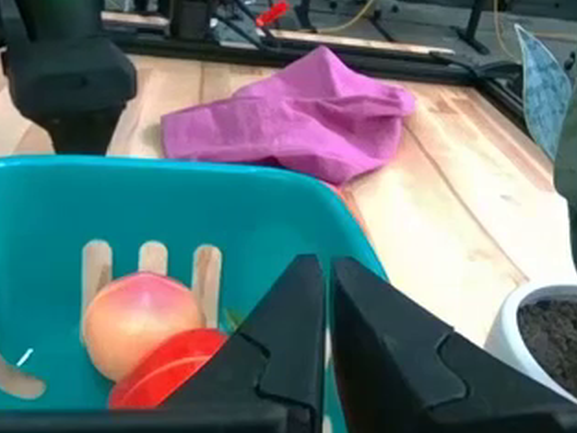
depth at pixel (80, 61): 12in
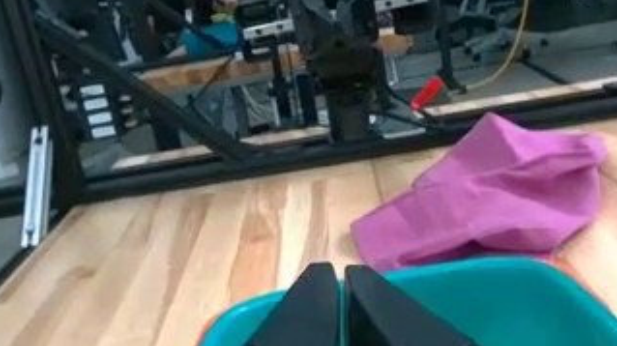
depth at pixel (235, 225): 25in
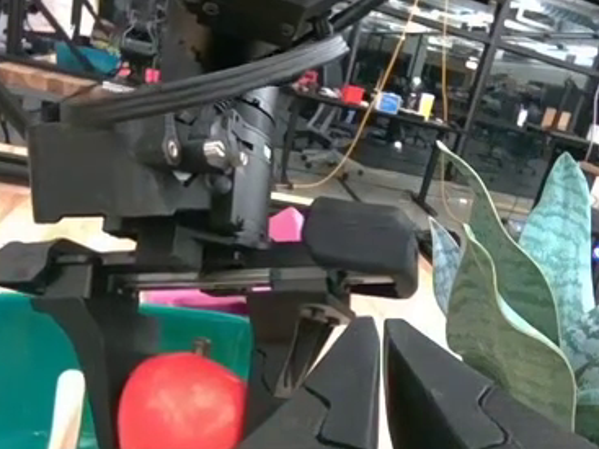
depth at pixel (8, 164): 29in
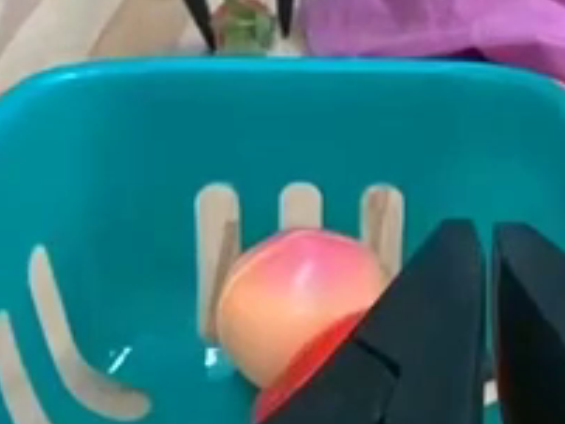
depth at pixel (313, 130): 12in
